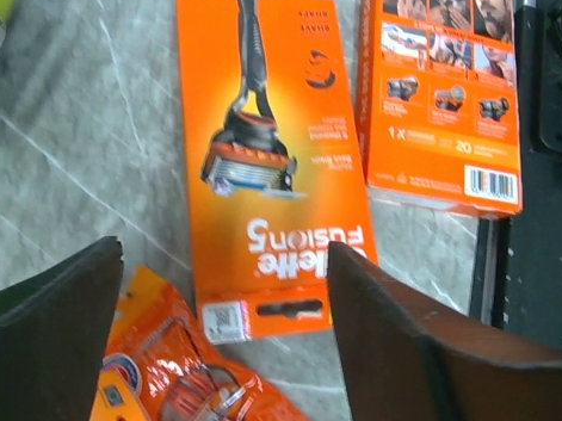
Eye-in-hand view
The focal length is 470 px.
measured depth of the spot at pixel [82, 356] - 11.1 cm
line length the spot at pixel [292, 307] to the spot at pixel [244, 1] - 18.0 cm
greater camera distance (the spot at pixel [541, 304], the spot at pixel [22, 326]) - The spot at pixel [541, 304]
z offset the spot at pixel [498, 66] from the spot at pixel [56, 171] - 6.4 cm
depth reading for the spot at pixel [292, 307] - 24.7 cm
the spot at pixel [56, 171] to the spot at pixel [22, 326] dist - 18.9 cm
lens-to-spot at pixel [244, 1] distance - 27.4 cm
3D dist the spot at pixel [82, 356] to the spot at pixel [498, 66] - 30.5 cm
